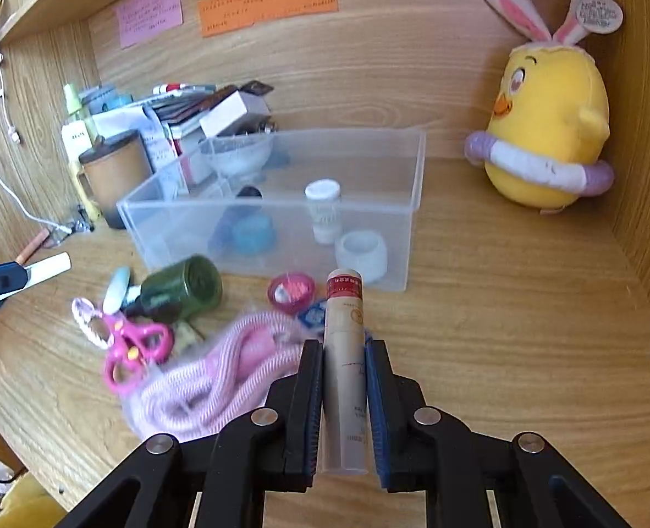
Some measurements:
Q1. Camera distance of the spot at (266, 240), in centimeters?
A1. 24.8 centimeters from the camera.

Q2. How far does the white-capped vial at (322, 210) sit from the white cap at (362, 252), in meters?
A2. About 0.041 meters apart.

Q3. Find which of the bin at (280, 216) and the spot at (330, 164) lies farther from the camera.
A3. The spot at (330, 164) is the farther one.

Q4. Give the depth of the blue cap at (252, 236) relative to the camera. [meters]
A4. It's about 0.249 meters away.

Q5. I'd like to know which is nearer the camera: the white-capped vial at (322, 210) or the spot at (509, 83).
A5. The white-capped vial at (322, 210) is the nearer one.

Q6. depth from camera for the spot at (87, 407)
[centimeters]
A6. Maybe 18.8 centimeters.

